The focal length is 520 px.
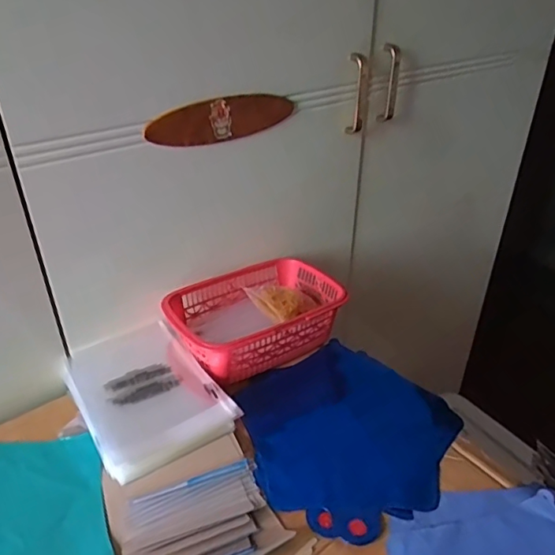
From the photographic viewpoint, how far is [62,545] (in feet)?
1.498

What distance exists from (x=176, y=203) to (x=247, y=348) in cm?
23.8

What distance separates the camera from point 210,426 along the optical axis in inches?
21.25

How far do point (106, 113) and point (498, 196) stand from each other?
85.1 cm

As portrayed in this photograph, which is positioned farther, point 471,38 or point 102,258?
point 471,38

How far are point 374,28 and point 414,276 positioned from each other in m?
0.809

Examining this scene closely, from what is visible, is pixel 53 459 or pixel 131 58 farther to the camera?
pixel 131 58

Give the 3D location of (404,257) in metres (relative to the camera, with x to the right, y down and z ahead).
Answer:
(0.338, -0.053, 1.378)

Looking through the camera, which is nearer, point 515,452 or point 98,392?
point 98,392

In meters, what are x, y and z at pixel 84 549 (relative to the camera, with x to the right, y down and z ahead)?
(-0.168, 0.237, 0.452)

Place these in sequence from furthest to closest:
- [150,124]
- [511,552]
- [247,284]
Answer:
[247,284], [150,124], [511,552]

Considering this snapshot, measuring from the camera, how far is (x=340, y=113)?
2.369 feet

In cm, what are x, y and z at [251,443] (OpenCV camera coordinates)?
(-2.8, 17.7, 55.4)

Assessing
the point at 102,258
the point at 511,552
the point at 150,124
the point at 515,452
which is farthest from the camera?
the point at 515,452

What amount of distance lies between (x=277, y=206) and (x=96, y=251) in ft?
0.877

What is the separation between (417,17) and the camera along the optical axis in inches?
47.67

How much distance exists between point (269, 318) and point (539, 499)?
13.46 inches

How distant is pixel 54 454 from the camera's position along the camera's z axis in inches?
21.34

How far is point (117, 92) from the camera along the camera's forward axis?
70.9 centimetres

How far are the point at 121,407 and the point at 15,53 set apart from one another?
0.484 metres

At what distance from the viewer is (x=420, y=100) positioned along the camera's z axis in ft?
4.041

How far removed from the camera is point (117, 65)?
69.1cm

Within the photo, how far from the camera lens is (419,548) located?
1.470ft
